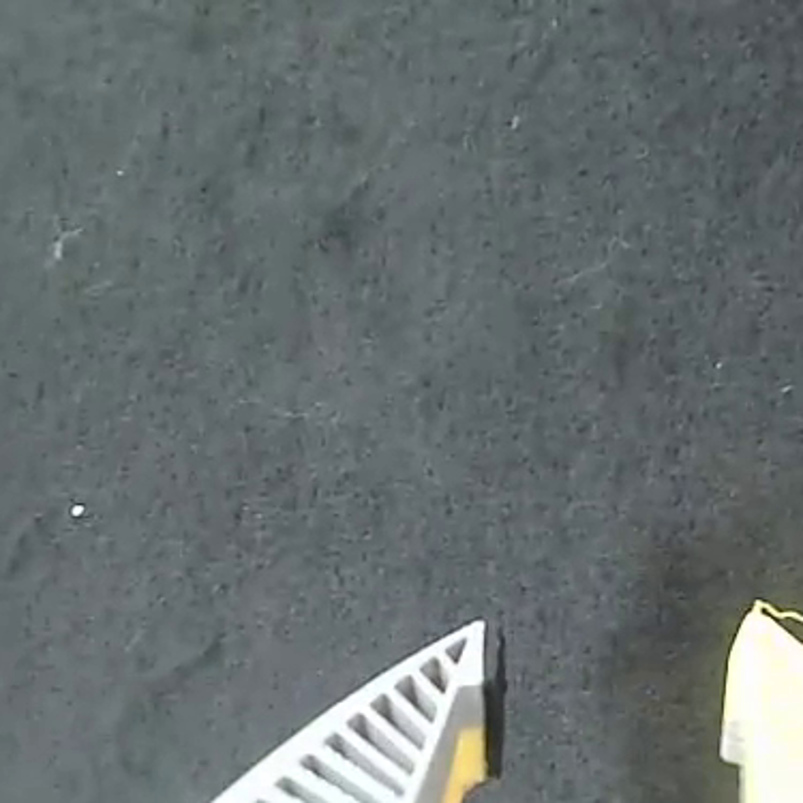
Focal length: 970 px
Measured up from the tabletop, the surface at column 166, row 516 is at 0 mm.
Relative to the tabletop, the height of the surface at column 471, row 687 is 39 mm.
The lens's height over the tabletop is 148 mm.
